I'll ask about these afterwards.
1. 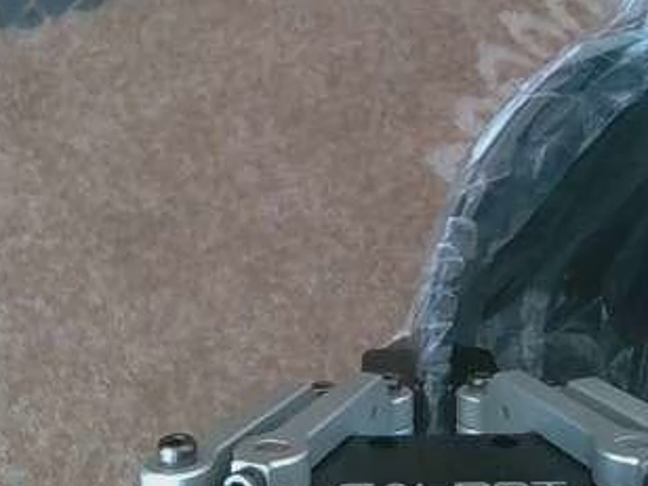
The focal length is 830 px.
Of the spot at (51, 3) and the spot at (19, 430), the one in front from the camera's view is the spot at (19, 430).
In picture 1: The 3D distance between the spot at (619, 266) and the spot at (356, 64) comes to 38.4 centimeters.
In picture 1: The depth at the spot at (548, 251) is 20.6 centimeters.
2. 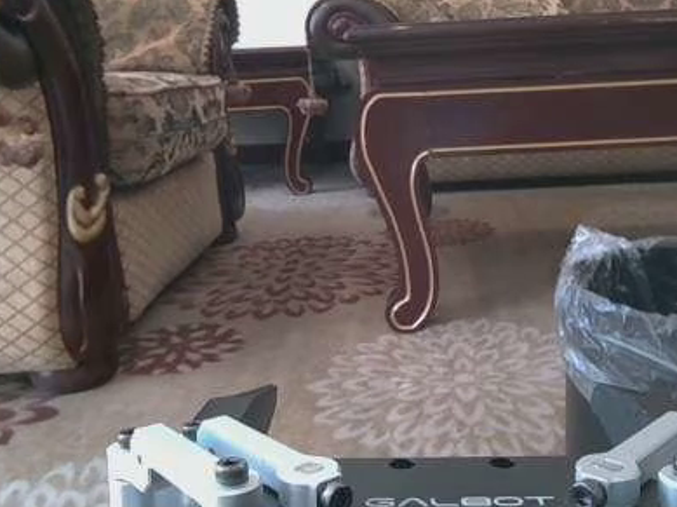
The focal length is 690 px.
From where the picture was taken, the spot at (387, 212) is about 114.7 centimeters away.
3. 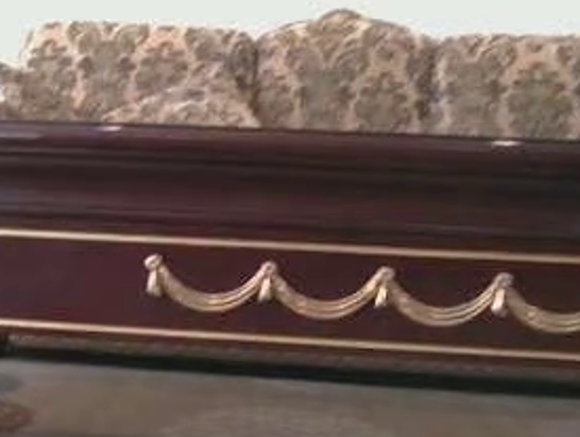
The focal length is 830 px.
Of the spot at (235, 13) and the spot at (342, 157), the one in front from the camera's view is the spot at (342, 157).
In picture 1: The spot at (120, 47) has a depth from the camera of 58.0 centimeters.
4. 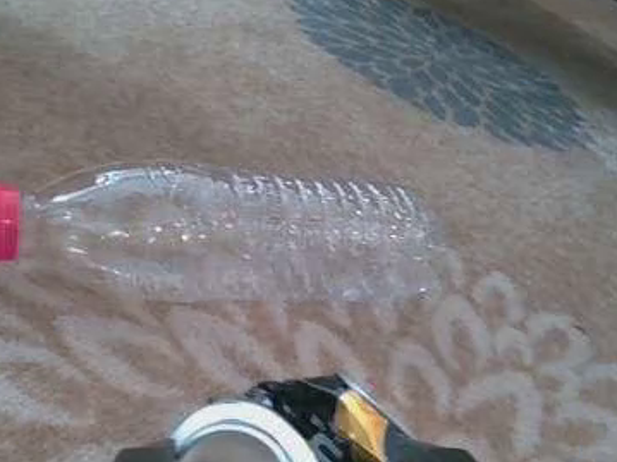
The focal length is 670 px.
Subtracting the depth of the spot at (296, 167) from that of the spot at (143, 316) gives -16.7 centimeters.
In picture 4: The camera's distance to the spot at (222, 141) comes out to 45.8 centimeters.
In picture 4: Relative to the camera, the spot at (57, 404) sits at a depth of 24.5 centimeters.
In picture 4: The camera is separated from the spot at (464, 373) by 35.4 centimeters.
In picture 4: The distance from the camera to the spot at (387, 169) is 51.7 centimeters.
